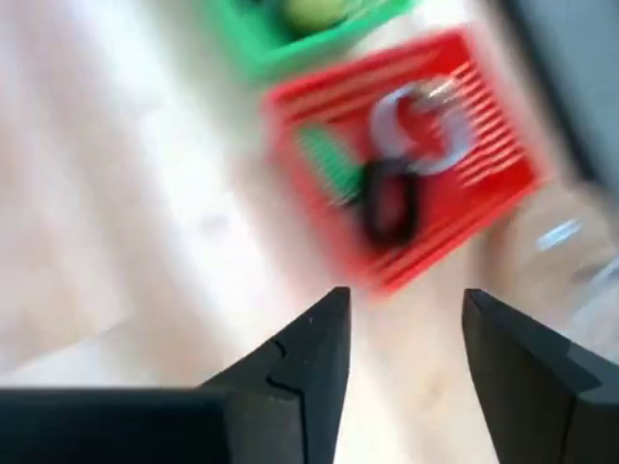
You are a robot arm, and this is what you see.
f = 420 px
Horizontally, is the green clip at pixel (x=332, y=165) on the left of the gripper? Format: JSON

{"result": true}

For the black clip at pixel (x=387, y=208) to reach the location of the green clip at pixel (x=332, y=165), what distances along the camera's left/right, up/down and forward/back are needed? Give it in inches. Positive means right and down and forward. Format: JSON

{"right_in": -1.2, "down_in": -1.0, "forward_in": 0.3}

